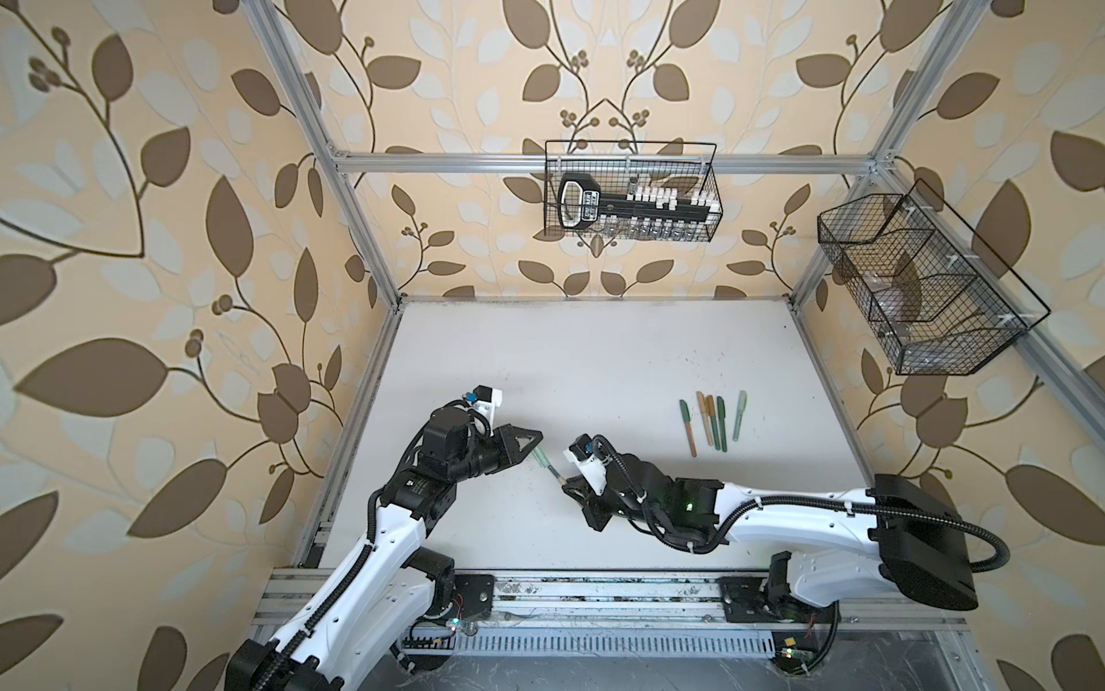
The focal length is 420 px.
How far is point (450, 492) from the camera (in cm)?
60.2
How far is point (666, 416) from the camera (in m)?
0.991
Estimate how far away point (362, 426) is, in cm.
101.5
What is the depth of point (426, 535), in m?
0.578
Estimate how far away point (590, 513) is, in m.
0.658
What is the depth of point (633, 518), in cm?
64.1
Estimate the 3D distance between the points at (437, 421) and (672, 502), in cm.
35.6
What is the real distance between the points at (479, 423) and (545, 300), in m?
0.615
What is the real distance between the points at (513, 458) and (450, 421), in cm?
12.8
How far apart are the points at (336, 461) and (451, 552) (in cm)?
36.5
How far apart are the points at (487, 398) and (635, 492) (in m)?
0.301
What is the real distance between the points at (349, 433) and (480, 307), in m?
0.473
